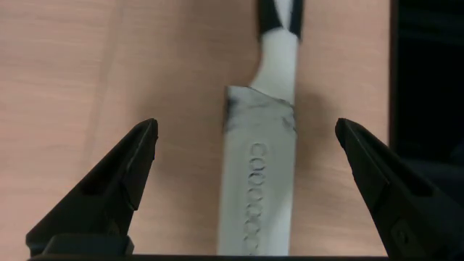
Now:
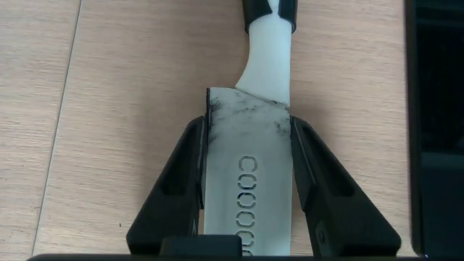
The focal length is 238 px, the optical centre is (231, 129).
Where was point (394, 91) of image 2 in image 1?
[381, 94]
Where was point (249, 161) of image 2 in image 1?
[259, 147]
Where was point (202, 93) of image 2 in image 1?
[220, 88]
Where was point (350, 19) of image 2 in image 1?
[346, 31]
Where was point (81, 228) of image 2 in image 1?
hidden
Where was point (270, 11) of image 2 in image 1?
[281, 25]
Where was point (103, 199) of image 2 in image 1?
hidden
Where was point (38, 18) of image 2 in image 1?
[83, 21]
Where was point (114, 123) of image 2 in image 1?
[146, 111]
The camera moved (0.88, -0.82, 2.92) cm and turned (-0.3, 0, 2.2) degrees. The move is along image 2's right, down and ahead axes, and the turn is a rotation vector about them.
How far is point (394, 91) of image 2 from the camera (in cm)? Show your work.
In image 1: (381, 94)
Lens distortion: small
With the camera's turn undone = (381, 94) rotated by (0.3, 0, -2.2) degrees = (380, 87)
Shift in x = 380 − 394 = -14 px
Pixels from centre = 380 − 231 = 149 px
Depth = (focal length × move right − pixels from centre × move ahead) ÷ shift = (238 × 0.88 − 149 × 2.92) ÷ (-14) = (209.44 − 435.08) ÷ (-14) = -225.64 ÷ (-14) = 16.1 cm
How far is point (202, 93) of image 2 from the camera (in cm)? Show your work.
In image 1: (220, 88)
Lens distortion: small
With the camera's turn undone = (220, 88) rotated by (0.3, 0, -2.2) degrees = (218, 87)
Shift in x = 218 − 202 = 16 px
Pixels from centre = 218 − 231 = -13 px
Depth = (focal length × move right − pixels from centre × move ahead) ÷ shift = (238 × 0.88 − (-13) × 2.92) ÷ 16 = (209.44 − (-37.96)) ÷ 16 = 247.4 ÷ 16 = 15.5 cm
